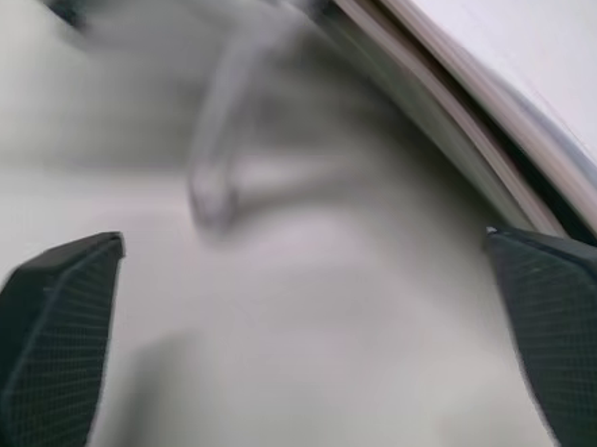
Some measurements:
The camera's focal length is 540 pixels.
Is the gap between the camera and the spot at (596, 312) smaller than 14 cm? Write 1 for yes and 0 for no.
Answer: 1
